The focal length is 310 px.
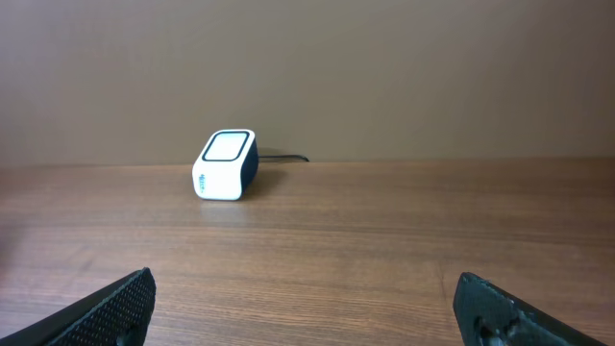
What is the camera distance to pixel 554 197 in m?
0.444

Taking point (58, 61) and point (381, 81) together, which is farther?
point (58, 61)

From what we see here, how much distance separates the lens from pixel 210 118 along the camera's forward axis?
64.1 centimetres

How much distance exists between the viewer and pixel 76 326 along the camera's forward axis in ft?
0.209

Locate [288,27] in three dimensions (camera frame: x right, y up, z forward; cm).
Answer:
(-2.8, 24.9, 53.7)

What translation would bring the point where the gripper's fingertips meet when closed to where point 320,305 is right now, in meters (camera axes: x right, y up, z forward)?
(0.016, -0.100, 0.220)

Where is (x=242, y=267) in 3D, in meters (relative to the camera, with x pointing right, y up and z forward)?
(-0.075, -0.116, 0.375)

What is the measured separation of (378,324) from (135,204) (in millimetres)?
461

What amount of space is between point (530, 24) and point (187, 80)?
59.7 cm

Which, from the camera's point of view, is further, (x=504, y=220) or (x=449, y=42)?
(x=449, y=42)

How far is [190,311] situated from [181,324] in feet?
0.050

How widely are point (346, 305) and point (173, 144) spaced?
0.534 metres

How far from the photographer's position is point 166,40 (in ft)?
1.905

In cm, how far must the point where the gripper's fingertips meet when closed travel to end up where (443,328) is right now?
24.5

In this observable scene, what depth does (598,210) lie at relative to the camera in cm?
41.0

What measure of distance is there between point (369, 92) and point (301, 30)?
162mm

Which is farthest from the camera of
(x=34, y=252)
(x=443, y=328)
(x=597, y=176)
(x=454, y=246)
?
(x=597, y=176)

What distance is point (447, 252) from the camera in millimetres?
365

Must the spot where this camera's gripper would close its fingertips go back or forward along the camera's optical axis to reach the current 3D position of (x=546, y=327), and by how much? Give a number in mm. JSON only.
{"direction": "back", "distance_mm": 33}

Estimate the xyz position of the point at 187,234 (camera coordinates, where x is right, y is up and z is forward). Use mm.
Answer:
(-169, -92, 451)

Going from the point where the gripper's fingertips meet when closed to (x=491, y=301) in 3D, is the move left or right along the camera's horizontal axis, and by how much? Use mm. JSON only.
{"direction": "right", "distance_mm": 46}

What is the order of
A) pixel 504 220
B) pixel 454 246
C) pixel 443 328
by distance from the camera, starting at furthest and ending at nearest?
pixel 504 220 > pixel 454 246 > pixel 443 328

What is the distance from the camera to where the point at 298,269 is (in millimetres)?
364

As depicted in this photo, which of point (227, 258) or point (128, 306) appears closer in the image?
point (128, 306)

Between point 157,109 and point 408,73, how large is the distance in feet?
1.653

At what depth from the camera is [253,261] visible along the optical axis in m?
0.384

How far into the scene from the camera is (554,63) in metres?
0.496
